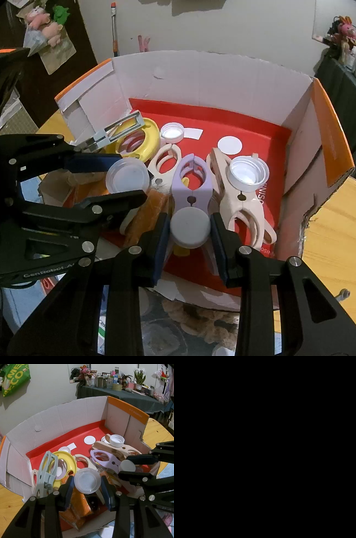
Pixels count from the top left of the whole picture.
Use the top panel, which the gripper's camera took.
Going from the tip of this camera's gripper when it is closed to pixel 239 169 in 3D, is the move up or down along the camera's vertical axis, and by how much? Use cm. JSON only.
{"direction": "up", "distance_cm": 4.1}

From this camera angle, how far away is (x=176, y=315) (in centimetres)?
10.5

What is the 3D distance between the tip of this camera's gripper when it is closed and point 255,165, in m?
0.075

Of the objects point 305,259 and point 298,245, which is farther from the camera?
point 305,259

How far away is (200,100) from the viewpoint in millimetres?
213

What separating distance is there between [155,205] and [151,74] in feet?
0.593

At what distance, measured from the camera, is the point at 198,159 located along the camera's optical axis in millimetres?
168

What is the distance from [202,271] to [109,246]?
9.2 centimetres

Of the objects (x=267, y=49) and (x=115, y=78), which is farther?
(x=267, y=49)

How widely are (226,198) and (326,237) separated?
145 mm

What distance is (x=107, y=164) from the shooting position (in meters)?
0.149

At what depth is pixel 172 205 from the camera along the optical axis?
143 millimetres

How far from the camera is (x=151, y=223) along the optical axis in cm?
14.1

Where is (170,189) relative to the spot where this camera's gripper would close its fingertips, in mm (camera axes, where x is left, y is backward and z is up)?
(16, -21, 24)

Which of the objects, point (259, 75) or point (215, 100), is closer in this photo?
point (259, 75)

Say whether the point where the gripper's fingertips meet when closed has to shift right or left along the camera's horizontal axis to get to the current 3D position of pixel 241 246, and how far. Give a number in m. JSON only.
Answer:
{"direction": "right", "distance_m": 0.023}

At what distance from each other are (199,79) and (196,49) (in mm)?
977

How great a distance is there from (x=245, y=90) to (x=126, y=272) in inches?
8.18

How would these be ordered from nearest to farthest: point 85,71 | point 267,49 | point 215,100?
point 215,100 → point 267,49 → point 85,71

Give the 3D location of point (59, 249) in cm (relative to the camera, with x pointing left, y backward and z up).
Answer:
(6.3, -6.7, -3.8)

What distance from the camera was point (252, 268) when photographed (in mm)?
61

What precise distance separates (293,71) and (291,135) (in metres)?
0.087

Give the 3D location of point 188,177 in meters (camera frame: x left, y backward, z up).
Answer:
(-0.011, -0.179, 0.001)

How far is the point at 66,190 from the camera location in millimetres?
202

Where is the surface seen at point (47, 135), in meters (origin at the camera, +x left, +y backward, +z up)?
(0.124, -0.120, 0.038)

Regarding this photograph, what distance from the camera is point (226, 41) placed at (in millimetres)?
729

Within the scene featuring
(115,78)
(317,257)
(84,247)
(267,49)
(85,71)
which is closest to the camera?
(84,247)
